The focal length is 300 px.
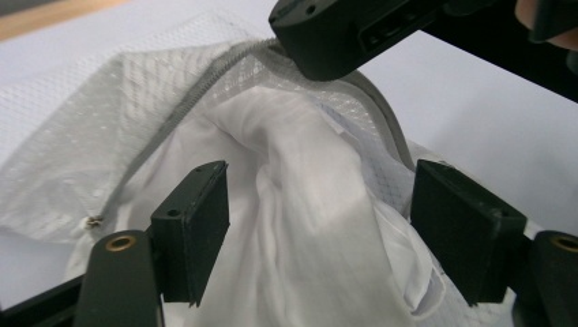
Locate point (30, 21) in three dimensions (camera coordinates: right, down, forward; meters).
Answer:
(-0.295, -0.163, 0.336)

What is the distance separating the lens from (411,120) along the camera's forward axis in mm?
273

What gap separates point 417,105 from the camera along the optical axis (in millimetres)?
286

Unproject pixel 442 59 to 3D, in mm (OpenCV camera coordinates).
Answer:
(174, -119, 335)

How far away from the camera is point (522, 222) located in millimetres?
65

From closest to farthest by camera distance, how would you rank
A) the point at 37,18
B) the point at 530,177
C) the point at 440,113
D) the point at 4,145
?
1. the point at 4,145
2. the point at 530,177
3. the point at 440,113
4. the point at 37,18

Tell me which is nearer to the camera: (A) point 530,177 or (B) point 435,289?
(B) point 435,289

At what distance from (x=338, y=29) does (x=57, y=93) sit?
0.902 ft

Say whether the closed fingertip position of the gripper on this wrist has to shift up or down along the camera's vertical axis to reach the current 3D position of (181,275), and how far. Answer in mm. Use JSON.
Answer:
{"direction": "down", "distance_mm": 18}

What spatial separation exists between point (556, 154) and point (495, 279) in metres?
0.279

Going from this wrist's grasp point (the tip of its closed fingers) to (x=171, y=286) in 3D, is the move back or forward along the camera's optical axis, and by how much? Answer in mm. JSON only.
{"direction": "back", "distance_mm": 46}

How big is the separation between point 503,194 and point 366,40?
8.82 inches

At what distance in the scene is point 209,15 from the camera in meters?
0.342

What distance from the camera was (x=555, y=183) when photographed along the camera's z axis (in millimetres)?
246

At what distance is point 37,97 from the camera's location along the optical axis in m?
0.246

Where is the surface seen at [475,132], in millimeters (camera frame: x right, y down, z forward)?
(172, -29, 272)

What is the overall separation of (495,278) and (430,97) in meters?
0.263

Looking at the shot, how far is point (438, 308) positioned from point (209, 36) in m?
0.318

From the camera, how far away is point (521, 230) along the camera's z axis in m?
0.065

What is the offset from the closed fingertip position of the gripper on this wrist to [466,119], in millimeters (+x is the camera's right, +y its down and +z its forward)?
(161, -50, 168)

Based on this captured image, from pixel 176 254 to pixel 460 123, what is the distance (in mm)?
288

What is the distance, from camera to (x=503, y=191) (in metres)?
0.236

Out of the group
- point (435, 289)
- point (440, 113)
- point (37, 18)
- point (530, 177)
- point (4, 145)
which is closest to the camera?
point (435, 289)

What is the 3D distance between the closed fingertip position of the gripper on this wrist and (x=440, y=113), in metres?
0.224

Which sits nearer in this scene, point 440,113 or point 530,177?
point 530,177

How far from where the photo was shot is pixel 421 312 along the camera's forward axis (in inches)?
6.93

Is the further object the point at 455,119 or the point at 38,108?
the point at 455,119
